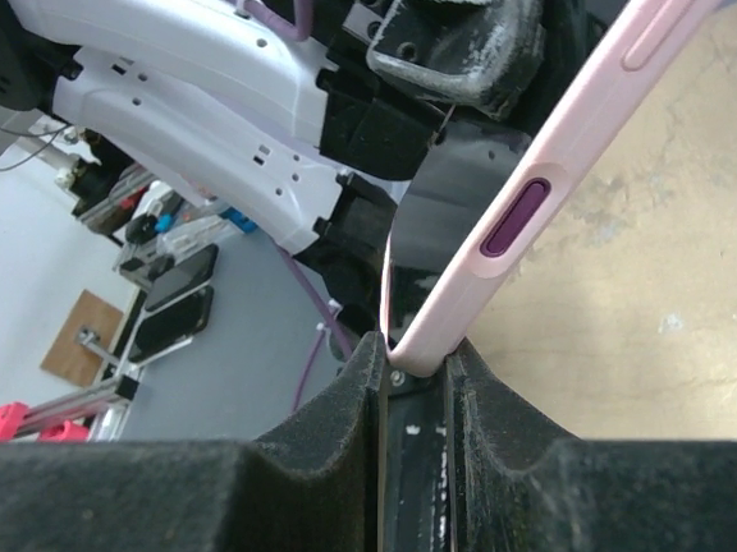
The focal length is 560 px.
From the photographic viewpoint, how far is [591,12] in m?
0.122

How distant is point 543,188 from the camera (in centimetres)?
9.4

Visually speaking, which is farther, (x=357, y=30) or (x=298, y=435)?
(x=357, y=30)

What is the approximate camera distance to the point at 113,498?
0.034 metres

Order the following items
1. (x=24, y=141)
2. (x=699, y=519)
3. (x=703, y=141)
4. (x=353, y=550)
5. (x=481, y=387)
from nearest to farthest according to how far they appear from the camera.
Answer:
(x=699, y=519), (x=353, y=550), (x=481, y=387), (x=703, y=141), (x=24, y=141)

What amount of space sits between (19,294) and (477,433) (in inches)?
122.05

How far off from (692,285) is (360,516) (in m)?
0.390

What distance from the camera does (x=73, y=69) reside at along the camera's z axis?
37.0 cm

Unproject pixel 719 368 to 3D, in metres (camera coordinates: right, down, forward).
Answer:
(0.227, 0.060, 0.335)

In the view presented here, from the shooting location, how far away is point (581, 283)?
1.450 ft

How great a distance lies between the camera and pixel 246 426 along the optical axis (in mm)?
605

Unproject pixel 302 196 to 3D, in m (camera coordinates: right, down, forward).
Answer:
(-0.049, -0.060, 0.430)

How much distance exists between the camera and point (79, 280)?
2.947 m

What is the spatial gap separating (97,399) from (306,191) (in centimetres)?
56.6

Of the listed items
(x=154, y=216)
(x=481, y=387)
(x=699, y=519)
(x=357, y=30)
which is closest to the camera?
(x=699, y=519)

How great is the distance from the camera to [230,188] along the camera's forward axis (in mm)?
419

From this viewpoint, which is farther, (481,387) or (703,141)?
(703,141)

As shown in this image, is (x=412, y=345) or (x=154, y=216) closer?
(x=412, y=345)

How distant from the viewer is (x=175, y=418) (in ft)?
2.303

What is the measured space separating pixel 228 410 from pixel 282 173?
1.071ft

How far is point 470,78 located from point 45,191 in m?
3.251

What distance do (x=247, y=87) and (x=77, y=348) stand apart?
115.27 inches

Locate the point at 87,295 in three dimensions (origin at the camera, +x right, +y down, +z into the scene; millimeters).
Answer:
(-1413, 102, 2960)
